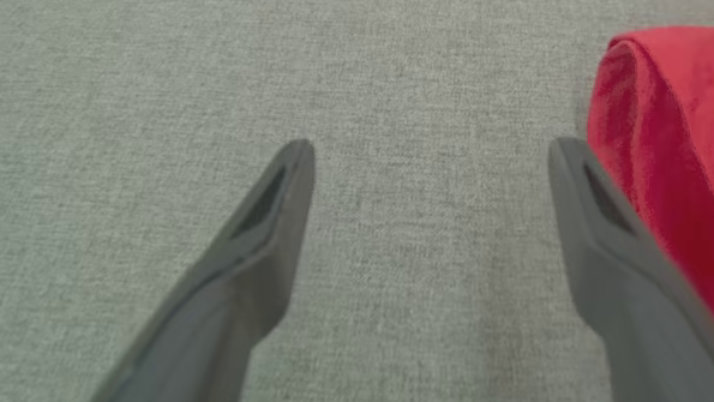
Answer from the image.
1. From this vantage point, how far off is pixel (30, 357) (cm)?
15.9 centimeters.
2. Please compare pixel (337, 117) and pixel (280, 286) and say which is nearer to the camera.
Pixel (280, 286).
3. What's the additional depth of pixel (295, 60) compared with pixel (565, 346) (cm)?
6.6 centimeters.
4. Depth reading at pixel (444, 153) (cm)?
18.1 centimeters.
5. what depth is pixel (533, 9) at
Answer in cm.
22.1 centimeters.
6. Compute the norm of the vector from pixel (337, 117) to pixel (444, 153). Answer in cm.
3.8 centimeters.
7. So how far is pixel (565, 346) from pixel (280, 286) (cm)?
8.7 centimeters.
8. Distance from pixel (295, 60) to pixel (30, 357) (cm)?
11.9 centimeters.
